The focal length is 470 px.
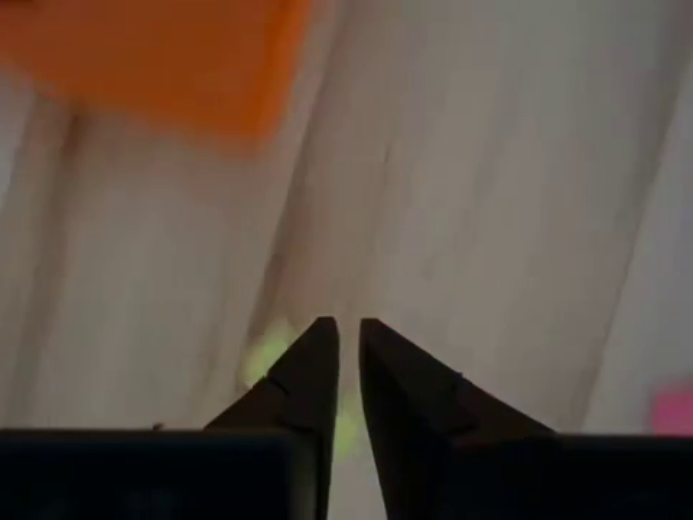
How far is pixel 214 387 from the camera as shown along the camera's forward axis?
166 mm

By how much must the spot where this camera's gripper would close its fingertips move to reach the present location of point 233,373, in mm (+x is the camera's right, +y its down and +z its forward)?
(-44, 21, 58)

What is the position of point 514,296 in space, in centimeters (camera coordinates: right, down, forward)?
(6.8, 1.5, 19.5)

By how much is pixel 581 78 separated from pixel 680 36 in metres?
0.053

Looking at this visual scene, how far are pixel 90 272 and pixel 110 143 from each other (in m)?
0.046

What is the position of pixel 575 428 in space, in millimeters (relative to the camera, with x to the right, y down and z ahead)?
(96, 71, 202)

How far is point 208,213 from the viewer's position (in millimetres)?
166

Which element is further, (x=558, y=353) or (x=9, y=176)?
(x=558, y=353)

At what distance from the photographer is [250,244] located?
6.67 inches

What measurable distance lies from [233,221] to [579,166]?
14.5 cm

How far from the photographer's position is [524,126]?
0.196 metres

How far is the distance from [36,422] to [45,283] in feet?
0.157

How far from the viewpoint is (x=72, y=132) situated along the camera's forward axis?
6.10 inches

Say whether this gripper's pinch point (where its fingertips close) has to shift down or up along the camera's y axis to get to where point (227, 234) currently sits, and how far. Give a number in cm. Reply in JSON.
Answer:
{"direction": "up", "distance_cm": 2.9}

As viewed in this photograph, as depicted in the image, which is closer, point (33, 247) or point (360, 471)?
point (33, 247)

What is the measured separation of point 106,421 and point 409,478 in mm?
129

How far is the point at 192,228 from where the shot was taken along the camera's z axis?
0.165 m

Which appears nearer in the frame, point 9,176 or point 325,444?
point 325,444

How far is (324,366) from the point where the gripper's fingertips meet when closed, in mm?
31

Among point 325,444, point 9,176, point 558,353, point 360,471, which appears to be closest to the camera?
point 325,444

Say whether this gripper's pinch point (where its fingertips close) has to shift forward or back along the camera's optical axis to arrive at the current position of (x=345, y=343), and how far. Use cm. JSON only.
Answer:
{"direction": "forward", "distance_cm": 6.9}

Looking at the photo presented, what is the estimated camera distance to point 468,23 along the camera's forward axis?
7.48 inches

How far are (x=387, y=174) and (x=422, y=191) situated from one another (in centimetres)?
1.5

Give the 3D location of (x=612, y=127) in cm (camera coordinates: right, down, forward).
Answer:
(11.3, -5.6, 20.5)

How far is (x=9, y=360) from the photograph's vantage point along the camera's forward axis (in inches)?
5.91

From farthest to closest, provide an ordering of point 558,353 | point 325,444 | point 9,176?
1. point 558,353
2. point 9,176
3. point 325,444

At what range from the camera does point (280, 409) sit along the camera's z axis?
0.209 ft
